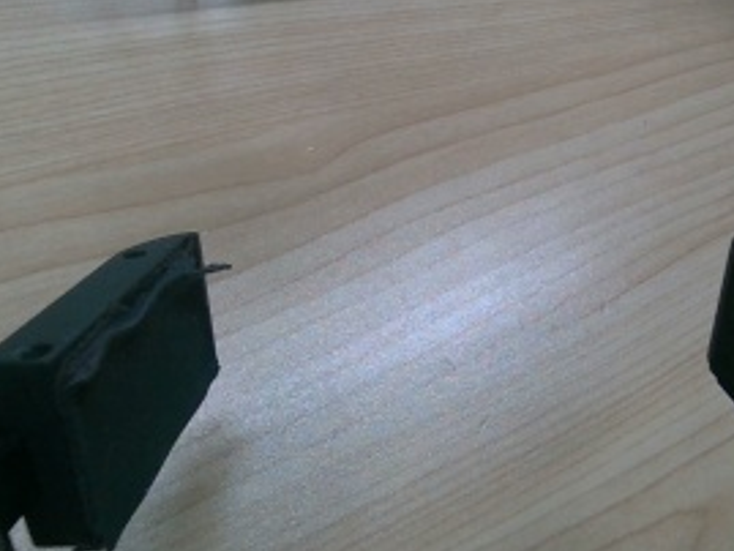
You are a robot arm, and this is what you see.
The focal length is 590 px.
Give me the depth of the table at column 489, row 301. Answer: 0.154 m
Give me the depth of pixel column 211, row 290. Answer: 0.144 m
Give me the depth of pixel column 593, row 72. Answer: 0.211 m
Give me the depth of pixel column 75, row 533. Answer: 0.072 m
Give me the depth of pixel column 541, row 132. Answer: 0.190 m
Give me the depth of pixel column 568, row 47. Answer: 0.216 m
